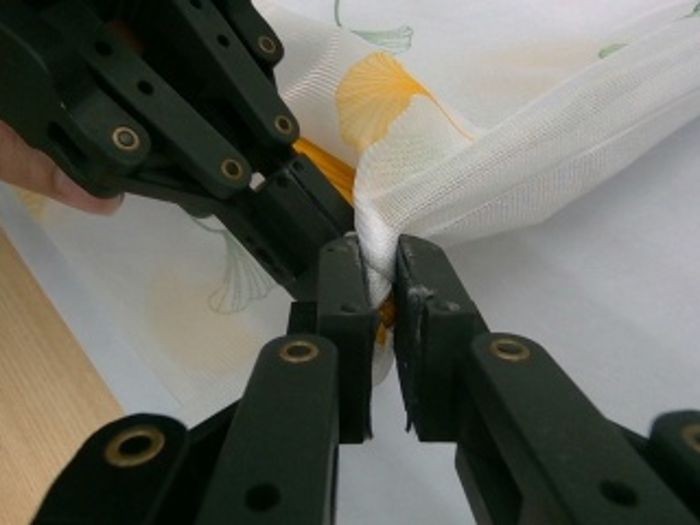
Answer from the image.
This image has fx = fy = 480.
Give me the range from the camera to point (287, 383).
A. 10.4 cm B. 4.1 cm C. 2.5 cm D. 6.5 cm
D

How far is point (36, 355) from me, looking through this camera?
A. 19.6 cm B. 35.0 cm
A

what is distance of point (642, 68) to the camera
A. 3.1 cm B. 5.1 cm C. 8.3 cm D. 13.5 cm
D

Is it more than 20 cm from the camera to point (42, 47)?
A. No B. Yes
A

